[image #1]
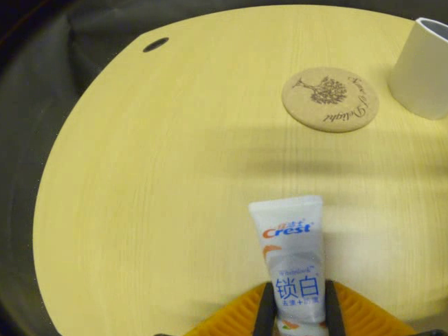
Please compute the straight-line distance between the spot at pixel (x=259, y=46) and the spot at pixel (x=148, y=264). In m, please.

approx 0.318 m

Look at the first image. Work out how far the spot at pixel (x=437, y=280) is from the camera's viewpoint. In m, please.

It's roughly 0.097 m from the lens.

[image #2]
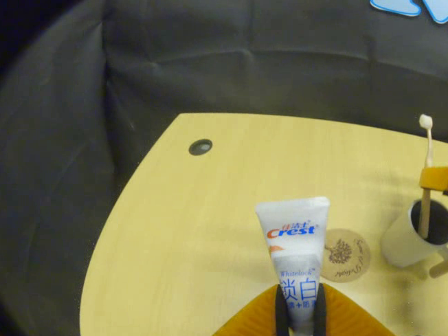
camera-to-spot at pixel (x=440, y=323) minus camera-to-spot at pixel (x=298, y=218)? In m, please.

Approximately 0.035 m.

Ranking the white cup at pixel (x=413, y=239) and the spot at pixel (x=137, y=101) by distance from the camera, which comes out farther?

The spot at pixel (x=137, y=101) is the more distant one.

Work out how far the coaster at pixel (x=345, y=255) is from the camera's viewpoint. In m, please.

0.298 m from the camera.

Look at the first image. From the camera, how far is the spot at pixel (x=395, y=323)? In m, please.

I'd say 0.056 m.

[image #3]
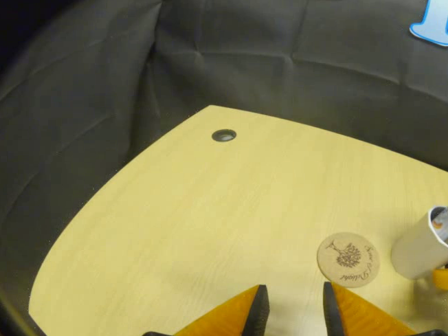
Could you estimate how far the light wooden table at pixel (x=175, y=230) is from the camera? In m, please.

0.363 m or so.

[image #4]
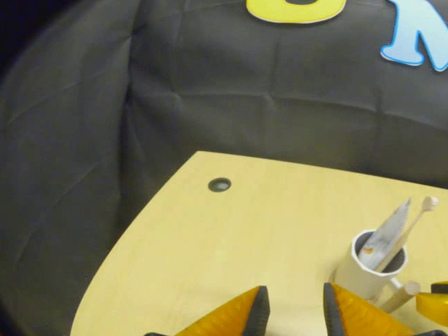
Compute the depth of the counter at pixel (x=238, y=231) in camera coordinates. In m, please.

It's roughly 0.442 m from the lens.

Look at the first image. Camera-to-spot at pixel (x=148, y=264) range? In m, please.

0.191 m.

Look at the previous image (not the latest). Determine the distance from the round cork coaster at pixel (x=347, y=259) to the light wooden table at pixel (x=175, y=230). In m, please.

Around 0.292 m.

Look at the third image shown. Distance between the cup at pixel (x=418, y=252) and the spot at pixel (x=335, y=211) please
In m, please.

About 0.176 m, straight-line.

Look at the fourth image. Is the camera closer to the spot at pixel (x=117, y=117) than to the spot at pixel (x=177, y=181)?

no

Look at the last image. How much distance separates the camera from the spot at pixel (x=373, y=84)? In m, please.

Looks like 0.474 m.

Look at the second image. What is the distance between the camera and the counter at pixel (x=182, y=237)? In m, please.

0.402 m.

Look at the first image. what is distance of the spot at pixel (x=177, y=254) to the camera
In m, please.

Approximately 0.185 m.

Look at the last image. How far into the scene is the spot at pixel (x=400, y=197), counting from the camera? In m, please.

The depth is 0.445 m.

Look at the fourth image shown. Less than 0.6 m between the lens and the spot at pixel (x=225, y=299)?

yes

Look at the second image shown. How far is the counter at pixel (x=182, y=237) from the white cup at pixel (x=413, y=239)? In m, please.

Roughly 0.394 m.

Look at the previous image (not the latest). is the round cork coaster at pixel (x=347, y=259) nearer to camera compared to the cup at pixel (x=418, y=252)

no

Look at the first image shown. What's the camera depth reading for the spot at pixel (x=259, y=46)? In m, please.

Roughly 0.255 m from the viewpoint.

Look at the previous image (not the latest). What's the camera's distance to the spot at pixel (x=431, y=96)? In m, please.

Somewhere near 0.371 m.

